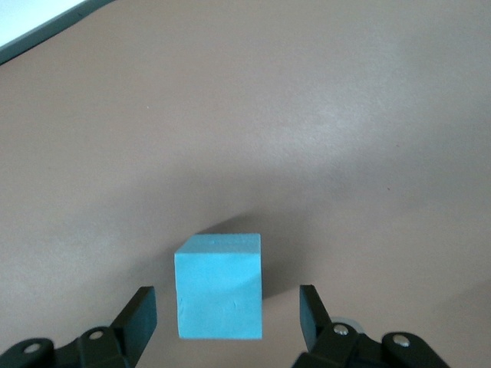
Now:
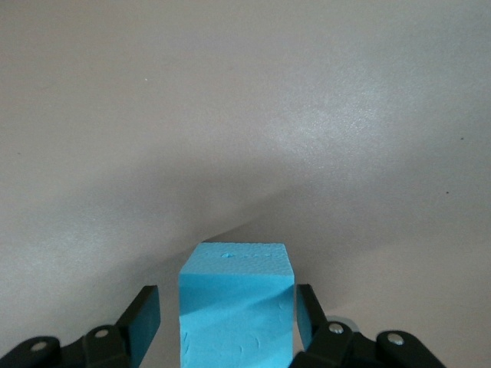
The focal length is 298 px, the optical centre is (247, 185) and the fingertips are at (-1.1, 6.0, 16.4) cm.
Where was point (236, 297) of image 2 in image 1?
[220, 275]
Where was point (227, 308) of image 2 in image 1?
[213, 285]
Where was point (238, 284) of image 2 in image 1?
[221, 263]
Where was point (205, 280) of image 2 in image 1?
[196, 260]
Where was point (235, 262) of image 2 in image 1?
[219, 247]
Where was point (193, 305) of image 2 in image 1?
[187, 282]
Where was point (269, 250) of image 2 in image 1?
[247, 238]
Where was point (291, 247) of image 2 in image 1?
[267, 237]
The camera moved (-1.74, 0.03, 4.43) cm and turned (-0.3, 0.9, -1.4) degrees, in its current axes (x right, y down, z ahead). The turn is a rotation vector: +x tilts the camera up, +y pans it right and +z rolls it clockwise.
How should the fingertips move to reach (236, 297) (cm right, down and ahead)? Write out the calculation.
Same point in image 1: (220, 275)
Lens distortion: small
With the camera's turn undone = (220, 275) rotated by (0.3, -0.9, 1.4) degrees = (213, 273)
Parallax in y = 273 - 297 = -24 px
Pixels from centre = 273 - 185 = 88 px
Depth = (focal length · move down - pixels from centre · move ahead) / parallax = (298 · 0.03 - 88 · 4.43) / (-24) = (8.94 - 389.84) / (-24) = -380.9 / (-24) = 15.9 cm
Right of the camera = (x - centre x) · depth / focal length = (236 - 247) · 15.9 / 298 = -0.6 cm
Down from the camera = (y - centre y) · depth / focal length = (297 - 185) · 15.9 / 298 = 6.0 cm
Offset = (right, down, depth) - fingertips = (-0.6, 6.0, 15.9) - (-1.1, 6.0, 16.4) = (0.5, 0.0, -0.5) cm
Would the fingertips close on that exact spot? yes
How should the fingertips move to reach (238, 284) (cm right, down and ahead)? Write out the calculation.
Same point in image 1: (221, 263)
Lens distortion: small
With the camera's turn undone = (221, 263) rotated by (0.3, -0.9, 1.4) degrees = (214, 261)
Parallax in x = 214 - 238 = -24 px
Pixels from centre = 214 - 247 = -33 px
Depth = (focal length · move right - pixels from centre · move ahead) / parallax = (298 · (-1.74) - (-33) · 4.43) / (-24) = (-518.52 - (-146.19)) / (-24) = -372.33 / (-24) = 15.5 cm
Right of the camera = (x - centre x) · depth / focal length = (238 - 247) · 15.5 / 298 = -0.5 cm
Down from the camera = (y - centre y) · depth / focal length = (284 - 185) · 15.5 / 298 = 5.1 cm
Offset = (right, down, depth) - fingertips = (-0.5, 5.1, 15.5) - (-1.1, 6.0, 16.4) = (0.6, -0.9, -0.9) cm
Would the fingertips close on that exact spot? yes
